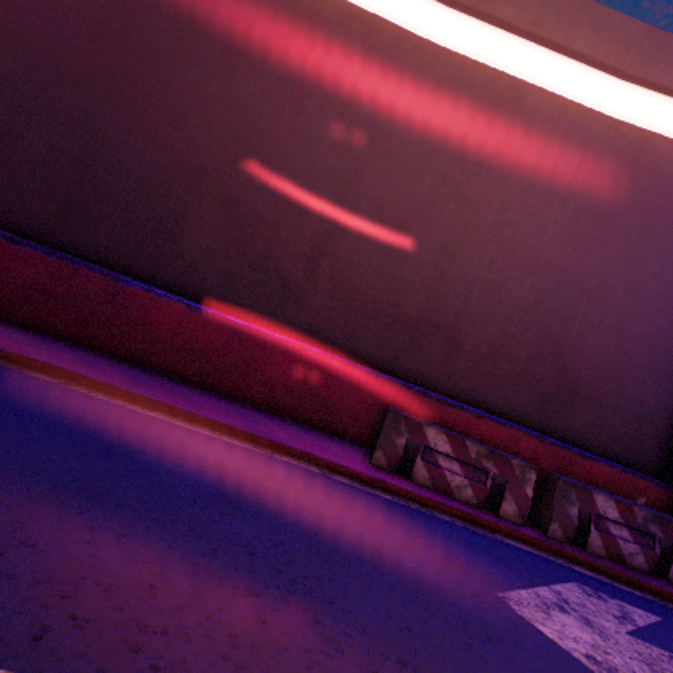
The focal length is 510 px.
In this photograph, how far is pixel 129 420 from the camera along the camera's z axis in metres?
6.40

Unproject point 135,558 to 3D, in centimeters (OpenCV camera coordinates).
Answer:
(-142, 153, 382)

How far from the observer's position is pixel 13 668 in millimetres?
2613

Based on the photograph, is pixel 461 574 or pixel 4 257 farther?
pixel 4 257

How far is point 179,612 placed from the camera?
347cm

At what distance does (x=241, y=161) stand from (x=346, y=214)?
2165mm

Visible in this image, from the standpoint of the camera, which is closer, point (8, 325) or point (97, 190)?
point (8, 325)

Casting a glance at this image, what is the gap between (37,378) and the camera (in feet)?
21.4

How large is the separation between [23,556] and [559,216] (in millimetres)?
9855

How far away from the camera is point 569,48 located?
9381mm

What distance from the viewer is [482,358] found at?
32.9ft

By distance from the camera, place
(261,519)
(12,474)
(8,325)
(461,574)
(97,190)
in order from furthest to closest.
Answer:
(97,190), (8,325), (461,574), (261,519), (12,474)

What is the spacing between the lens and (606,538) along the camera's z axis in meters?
8.39

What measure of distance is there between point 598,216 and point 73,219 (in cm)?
978

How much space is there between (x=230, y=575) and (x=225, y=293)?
233 inches

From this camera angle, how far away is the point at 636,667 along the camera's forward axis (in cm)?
545

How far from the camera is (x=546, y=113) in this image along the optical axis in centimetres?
971

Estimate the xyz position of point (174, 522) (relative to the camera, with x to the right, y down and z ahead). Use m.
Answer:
(-1.36, 1.52, 4.50)

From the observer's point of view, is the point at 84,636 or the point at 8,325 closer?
the point at 84,636

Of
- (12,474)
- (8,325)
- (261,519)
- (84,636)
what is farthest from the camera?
(8,325)

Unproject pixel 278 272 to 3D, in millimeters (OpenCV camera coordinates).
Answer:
(-1078, -1238, 9403)

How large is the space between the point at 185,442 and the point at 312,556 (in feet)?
7.60

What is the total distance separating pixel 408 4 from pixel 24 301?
351 inches
